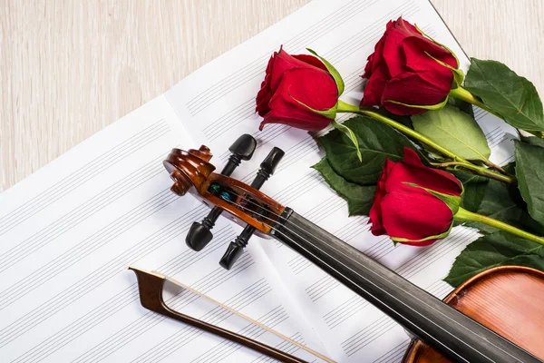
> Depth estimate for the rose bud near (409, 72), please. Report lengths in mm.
Close to 581 millimetres.
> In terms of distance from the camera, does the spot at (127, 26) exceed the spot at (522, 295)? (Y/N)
Y
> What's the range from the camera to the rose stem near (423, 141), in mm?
633 millimetres, roughly.
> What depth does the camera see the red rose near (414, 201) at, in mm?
About 573 millimetres.
